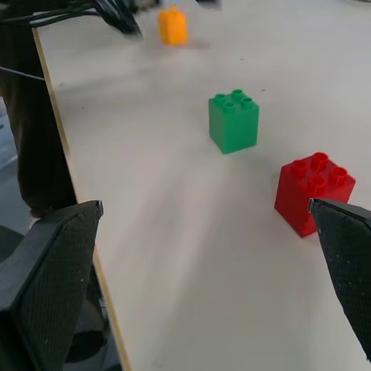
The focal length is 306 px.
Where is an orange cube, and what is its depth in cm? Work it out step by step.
Position in the image: (172, 26)
Edges: (160, 28), (186, 24)
Apparent size = sqrt((186 - 160)**2 + (28 - 24)**2) = 26 px
Real size ~ 3.7 cm
Depth = focal length * real size / apparent size = 306 * 3.7 / 26 = 43.5 cm
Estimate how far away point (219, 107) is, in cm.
24.7
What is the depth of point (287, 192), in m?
0.192
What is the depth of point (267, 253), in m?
0.186
